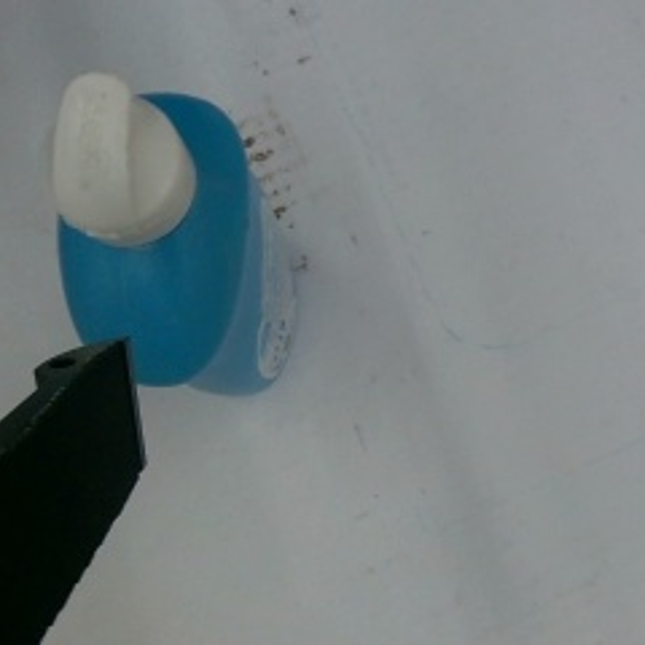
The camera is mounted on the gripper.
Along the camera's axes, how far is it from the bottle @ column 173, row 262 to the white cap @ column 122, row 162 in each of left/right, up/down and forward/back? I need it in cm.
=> left: 0.3 cm; up: 1.9 cm; back: 2.5 cm
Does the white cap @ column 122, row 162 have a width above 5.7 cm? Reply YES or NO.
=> NO
